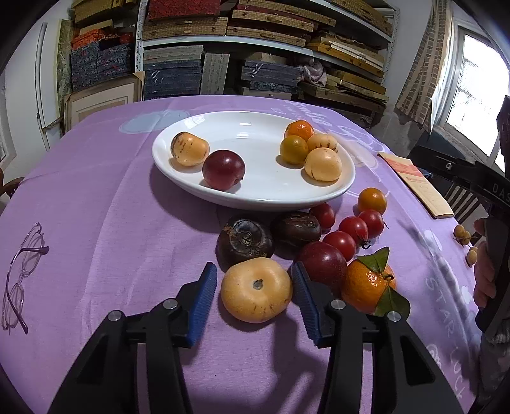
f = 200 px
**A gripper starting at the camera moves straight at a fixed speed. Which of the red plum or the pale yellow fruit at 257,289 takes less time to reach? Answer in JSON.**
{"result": "the pale yellow fruit"}

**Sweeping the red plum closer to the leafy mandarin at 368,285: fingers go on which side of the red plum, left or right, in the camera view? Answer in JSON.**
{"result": "left"}

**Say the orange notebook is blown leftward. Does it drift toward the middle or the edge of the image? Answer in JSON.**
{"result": "the middle"}

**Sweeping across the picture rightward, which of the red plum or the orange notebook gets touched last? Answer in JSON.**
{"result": "the orange notebook"}

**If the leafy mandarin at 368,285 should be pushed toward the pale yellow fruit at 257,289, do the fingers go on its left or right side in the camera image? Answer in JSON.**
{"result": "right"}

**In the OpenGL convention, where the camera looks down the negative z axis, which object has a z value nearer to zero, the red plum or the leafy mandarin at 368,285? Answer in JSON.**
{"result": "the leafy mandarin"}

